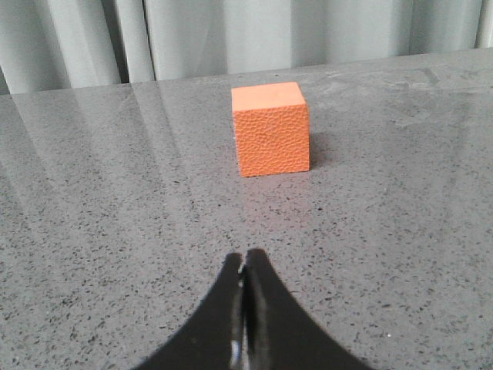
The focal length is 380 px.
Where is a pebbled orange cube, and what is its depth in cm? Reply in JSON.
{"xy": [270, 128], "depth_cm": 29.9}
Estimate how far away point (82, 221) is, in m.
0.286
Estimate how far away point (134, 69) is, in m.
0.634
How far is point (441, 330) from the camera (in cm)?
17.6
